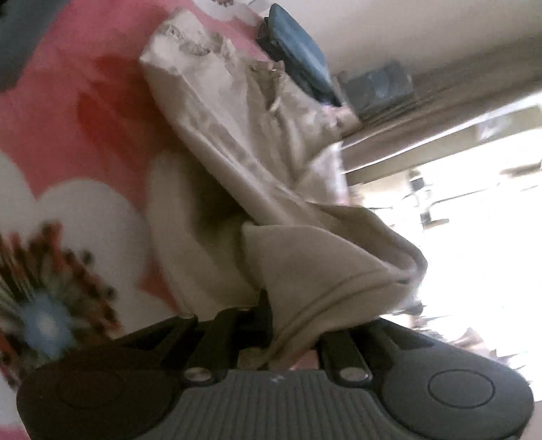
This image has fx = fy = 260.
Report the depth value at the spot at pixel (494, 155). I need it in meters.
1.436 m
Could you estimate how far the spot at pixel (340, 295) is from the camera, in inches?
3.5 in
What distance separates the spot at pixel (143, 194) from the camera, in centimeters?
22.1 cm
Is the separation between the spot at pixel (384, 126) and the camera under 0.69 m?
Nope
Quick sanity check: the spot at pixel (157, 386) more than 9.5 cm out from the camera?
Nope
